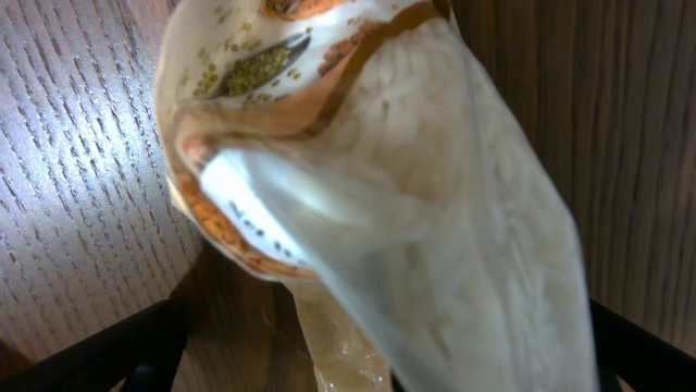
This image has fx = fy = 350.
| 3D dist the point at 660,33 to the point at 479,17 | 5 cm |
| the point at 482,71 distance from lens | 8 cm |
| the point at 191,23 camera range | 7 cm |
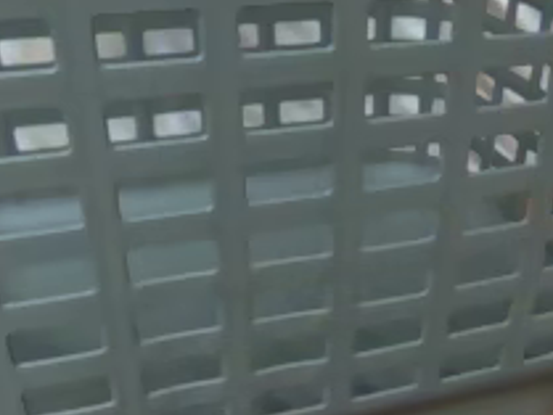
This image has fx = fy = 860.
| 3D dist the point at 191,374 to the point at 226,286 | 4 cm |
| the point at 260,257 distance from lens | 27 cm |
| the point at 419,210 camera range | 28 cm |
